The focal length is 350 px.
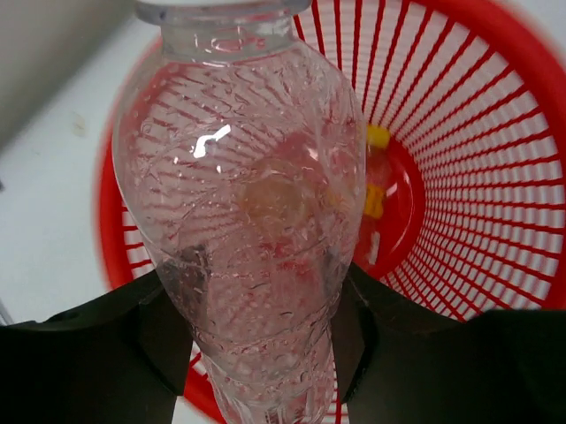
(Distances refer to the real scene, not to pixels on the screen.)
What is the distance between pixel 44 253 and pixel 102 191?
360mm

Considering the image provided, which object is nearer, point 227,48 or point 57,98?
point 227,48

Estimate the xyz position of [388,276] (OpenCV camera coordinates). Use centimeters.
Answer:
(11.2, 6.1, 34.6)

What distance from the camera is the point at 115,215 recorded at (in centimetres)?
19.2

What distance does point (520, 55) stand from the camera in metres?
0.149

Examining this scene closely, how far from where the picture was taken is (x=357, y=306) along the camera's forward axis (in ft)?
0.278

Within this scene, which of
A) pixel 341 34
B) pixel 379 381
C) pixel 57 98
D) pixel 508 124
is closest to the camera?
pixel 379 381

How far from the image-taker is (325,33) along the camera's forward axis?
0.218 m

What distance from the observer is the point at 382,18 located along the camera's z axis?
18.7cm

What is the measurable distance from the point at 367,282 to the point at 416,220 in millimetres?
263

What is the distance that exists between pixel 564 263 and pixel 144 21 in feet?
1.504

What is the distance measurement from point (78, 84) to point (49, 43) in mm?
54

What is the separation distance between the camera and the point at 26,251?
47.3 centimetres

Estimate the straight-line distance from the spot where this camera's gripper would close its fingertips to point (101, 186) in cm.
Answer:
10.4

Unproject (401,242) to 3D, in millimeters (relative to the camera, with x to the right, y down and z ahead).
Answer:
(126, 27, 349)

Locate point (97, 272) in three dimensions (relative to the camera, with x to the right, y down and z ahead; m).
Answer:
(-0.233, 0.075, 0.450)

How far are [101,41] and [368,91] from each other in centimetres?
34.6

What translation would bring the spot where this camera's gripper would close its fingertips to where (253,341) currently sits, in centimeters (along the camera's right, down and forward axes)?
(-0.2, 2.5, -3.4)

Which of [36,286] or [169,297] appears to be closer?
[169,297]

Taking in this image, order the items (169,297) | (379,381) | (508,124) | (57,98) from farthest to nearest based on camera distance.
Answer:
1. (57,98)
2. (508,124)
3. (169,297)
4. (379,381)

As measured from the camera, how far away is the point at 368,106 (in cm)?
30.1

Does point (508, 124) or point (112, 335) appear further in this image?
point (508, 124)

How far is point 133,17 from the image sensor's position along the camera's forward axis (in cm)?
41.1

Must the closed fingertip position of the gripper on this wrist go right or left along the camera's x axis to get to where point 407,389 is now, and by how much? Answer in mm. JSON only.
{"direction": "right", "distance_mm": 28}

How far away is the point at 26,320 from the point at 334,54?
0.531 m

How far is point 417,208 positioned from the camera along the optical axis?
0.339 meters

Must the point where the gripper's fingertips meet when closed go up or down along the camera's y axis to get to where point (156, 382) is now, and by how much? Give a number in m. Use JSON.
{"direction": "down", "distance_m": 0.029}
